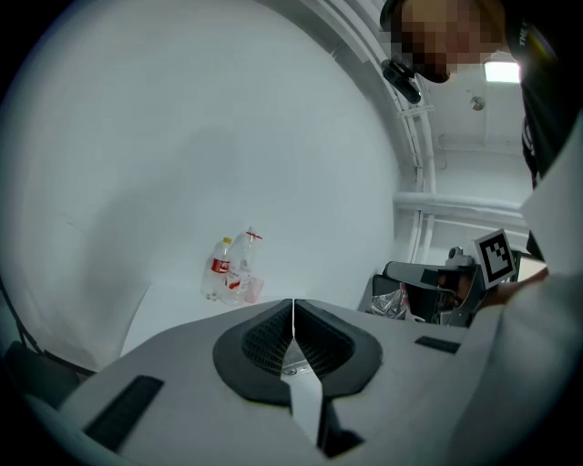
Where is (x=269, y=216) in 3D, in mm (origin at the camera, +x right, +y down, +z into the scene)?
(-102, -66, 582)

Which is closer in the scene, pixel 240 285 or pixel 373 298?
pixel 240 285

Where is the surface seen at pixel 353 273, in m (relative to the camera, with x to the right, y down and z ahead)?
(0.554, 0.382, 1.161)

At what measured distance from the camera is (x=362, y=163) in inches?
39.43

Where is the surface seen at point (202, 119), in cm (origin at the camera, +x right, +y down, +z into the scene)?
(-32.1, -39.9, 35.5)

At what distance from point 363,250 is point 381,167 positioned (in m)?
0.944

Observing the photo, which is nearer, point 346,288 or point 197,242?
point 197,242

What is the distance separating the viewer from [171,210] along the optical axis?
0.359 meters

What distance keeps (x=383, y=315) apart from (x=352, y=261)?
0.790 meters

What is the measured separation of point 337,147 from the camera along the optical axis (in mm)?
789

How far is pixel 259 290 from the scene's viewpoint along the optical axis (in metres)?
0.556

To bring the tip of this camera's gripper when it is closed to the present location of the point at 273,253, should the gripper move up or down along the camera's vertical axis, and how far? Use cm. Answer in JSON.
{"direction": "down", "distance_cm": 4.8}

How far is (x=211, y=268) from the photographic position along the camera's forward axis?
1.451ft

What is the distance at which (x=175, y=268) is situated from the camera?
384 millimetres

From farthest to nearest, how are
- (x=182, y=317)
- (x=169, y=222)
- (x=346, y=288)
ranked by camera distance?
(x=346, y=288), (x=169, y=222), (x=182, y=317)

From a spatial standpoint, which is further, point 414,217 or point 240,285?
point 414,217

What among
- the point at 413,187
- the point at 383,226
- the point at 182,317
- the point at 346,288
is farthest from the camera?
the point at 413,187

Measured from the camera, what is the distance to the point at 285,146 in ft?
1.886

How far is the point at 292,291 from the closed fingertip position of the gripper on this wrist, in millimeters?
690

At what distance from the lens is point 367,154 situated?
3.446ft

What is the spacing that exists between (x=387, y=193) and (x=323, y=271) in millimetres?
1343

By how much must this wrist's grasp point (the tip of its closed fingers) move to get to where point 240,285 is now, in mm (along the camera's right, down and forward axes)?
(-196, 142, 352)

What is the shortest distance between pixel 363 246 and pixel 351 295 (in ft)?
1.627

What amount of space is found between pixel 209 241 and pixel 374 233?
1.464m

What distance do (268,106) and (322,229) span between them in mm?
699

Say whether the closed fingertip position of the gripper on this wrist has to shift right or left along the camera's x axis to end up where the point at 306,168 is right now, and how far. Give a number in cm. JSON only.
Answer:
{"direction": "right", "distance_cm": 6.1}

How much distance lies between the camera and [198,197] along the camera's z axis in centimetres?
40.5
